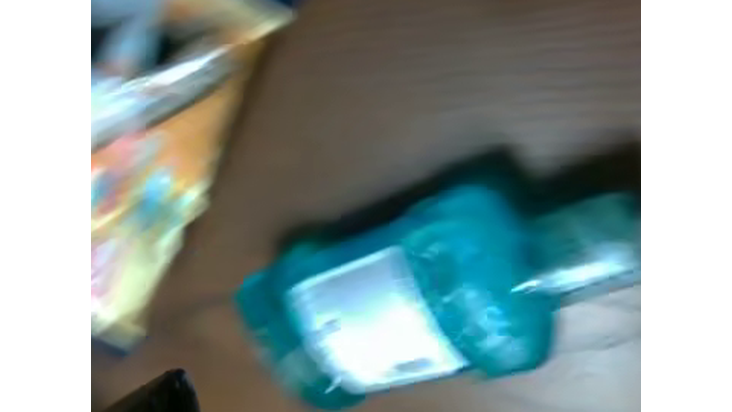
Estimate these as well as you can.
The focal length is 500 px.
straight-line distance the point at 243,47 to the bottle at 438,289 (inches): 4.2
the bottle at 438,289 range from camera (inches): 6.5
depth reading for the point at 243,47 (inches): 6.9
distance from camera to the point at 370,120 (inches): 7.6
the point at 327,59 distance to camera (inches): 7.5
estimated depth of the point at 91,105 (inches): 7.2
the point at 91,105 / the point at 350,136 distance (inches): 3.5
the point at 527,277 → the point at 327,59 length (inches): 4.3
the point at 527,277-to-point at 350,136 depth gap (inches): 1.7
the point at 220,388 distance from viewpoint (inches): 12.4
